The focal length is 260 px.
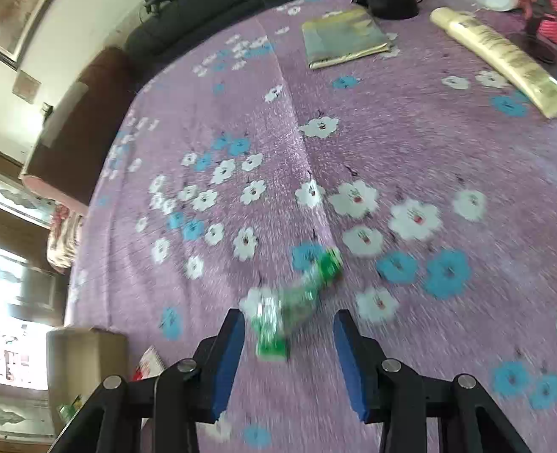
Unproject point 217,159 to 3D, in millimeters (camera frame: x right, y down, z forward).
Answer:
(-54, -59, 219)

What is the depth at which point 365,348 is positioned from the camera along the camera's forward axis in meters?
0.080

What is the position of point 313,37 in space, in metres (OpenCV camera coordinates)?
(0.035, -0.204, 0.224)

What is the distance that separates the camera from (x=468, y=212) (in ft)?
0.362

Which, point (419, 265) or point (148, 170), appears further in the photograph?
point (148, 170)

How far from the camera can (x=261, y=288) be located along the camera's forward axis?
5.99 inches

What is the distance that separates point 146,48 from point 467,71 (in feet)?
4.640

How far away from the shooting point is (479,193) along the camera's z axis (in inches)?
4.32

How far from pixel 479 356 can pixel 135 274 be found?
0.895ft

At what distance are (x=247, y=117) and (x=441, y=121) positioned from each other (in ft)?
0.531

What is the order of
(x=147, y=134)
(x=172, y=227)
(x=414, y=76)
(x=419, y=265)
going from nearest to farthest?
(x=419, y=265) < (x=414, y=76) < (x=172, y=227) < (x=147, y=134)

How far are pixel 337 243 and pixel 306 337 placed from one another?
0.175 ft

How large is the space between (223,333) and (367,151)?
0.423 ft

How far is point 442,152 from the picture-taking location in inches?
5.01

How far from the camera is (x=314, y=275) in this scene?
0.132m

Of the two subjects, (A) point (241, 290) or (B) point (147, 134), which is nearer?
(A) point (241, 290)

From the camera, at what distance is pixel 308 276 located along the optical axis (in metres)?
0.141

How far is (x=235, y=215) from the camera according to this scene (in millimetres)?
182

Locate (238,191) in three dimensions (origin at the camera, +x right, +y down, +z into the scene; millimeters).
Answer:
(-29, -26, 189)

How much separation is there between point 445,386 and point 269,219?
13.4cm

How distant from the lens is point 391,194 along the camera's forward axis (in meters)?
0.134

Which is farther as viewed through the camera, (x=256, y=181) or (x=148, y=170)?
(x=148, y=170)

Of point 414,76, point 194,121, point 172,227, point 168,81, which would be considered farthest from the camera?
point 168,81
